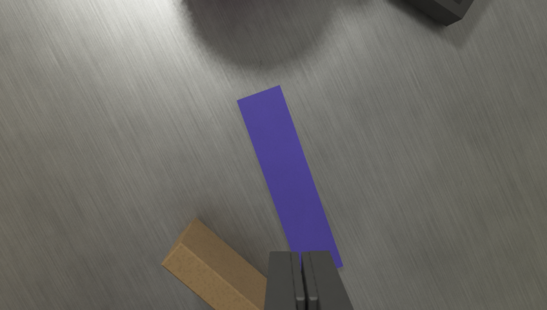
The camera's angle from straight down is 6°.
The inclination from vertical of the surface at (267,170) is 90°.
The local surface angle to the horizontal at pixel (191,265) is 0°.
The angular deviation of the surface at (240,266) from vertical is 0°.
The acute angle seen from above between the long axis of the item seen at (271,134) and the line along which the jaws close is 71°.
